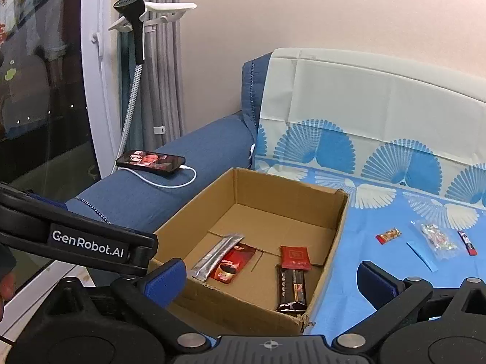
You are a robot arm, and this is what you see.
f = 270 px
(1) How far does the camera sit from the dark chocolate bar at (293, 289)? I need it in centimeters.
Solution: 44.4 centimeters.
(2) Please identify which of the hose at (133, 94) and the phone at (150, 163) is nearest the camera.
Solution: The phone.
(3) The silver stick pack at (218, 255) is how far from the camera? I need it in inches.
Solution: 19.7 inches.
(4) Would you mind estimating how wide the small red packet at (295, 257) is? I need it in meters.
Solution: 0.055 meters.
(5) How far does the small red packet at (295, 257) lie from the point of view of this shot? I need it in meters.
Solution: 0.514 meters.
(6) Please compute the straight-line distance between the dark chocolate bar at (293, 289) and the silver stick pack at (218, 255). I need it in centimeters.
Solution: 15.5 centimeters.
